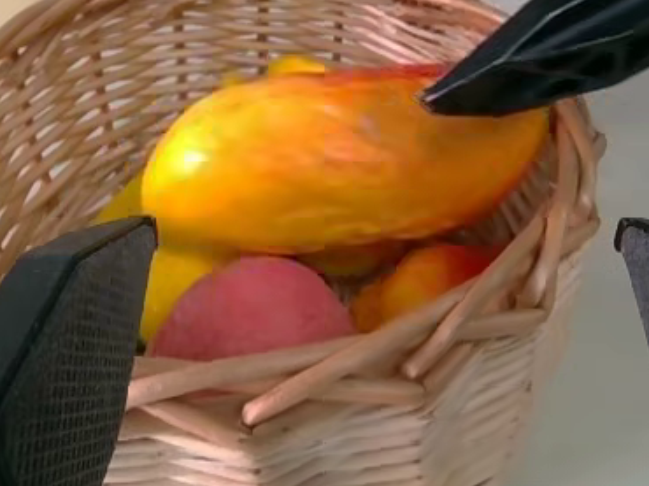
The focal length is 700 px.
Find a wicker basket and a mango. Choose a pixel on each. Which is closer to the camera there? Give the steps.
Wicker basket: pixel (342, 471), depth ≈ 14.6 cm
Mango: pixel (342, 153), depth ≈ 18.2 cm
Compare the depths: 14.6 < 18.2
Answer: wicker basket
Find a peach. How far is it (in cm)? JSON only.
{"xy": [249, 306], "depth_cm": 18.2}
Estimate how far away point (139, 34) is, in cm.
26.7
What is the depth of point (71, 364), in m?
0.072
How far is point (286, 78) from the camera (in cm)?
19.2
